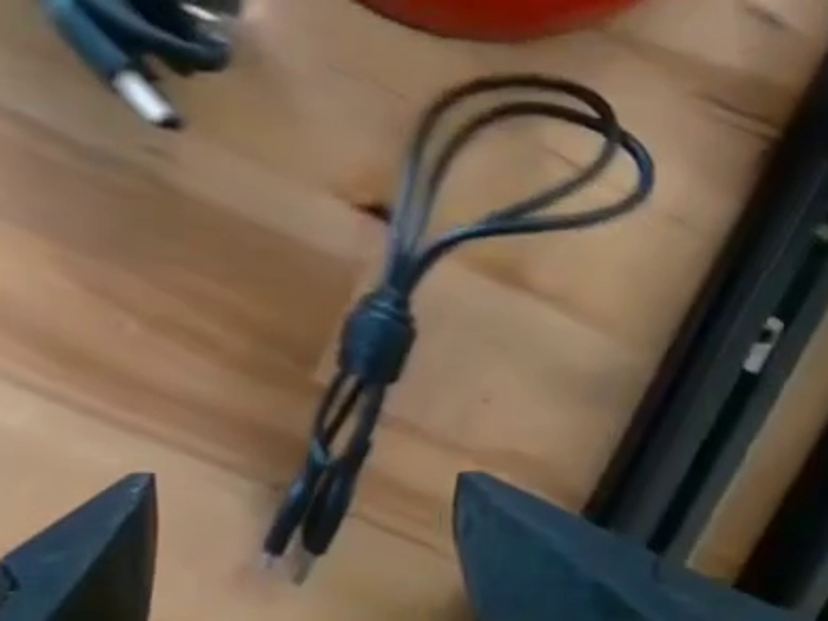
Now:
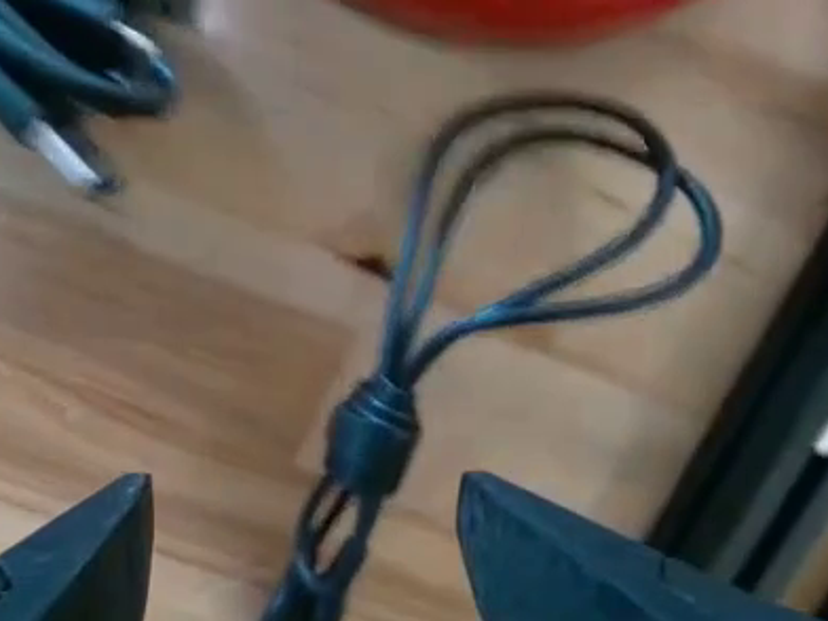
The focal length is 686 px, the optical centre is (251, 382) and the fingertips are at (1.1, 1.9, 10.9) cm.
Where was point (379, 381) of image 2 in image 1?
[384, 290]
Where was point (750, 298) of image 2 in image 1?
[693, 250]
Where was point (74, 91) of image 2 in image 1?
[156, 47]
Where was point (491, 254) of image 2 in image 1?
[474, 203]
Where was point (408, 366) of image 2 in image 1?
[410, 271]
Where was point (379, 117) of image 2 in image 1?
[383, 92]
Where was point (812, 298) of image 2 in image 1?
[741, 245]
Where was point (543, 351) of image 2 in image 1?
[521, 289]
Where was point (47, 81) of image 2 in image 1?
[134, 37]
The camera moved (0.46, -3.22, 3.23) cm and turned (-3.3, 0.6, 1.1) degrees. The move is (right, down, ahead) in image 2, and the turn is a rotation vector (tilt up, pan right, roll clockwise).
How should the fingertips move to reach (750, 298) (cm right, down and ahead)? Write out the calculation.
Same point in image 1: (693, 250)
Lens distortion: small
Corrected for the turn = (693, 250) rotated by (3.3, -0.6, -1.1) degrees = (686, 201)
Shift in y = 201 − 298 = -97 px
Pixels from centre = 201 − 382 = -181 px
Depth = (focal length × move down − pixels from centre × move ahead) ÷ shift = (686 × (-3.22) − (-181) × 3.23) ÷ (-97) = (-2208.92 − (-584.63)) ÷ (-97) = -1624.29 ÷ (-97) = 16.7 cm
Right of the camera ≈ 12.3 cm
Down from the camera ≈ -2.1 cm
From the fingertips = (right, down, depth) − fingertips = (12.3, -2.1, 16.7) − (1.1, 1.9, 10.9) = (11.2, -4.0, 5.8) cm
Between the fingers? no
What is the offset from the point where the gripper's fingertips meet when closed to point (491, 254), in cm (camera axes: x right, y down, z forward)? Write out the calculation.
Same point in image 1: (474, 203)
Lens distortion: small
Corrected for the turn = (474, 203) rotated by (3.3, -0.6, -1.1) degrees = (466, 157)
Shift in y = 157 − 254 = -97 px
Pixels from centre = 157 − 382 = -225 px
Depth = (focal length × move down − pixels from centre × move ahead) ÷ shift = (686 × (-3.22) − (-225) × 3.23) ÷ (-97) = (-2208.92 − (-726.75)) ÷ (-97) = -1482.17 ÷ (-97) = 15.3 cm
Right of the camera = (x − centre x) × depth ÷ focal length = (491 − 251) × 15.3 ÷ 686 = 5.4 cm
Down from the camera = (y − centre y) × depth ÷ focal length = (254 − 382) × 15.3 ÷ 686 = -2.9 cm
From the fingertips = (right, down, depth) − fingertips = (5.4, -2.9, 15.3) − (1.1, 1.9, 10.9) = (4.3, -4.8, 4.4) cm
Between the fingers? no
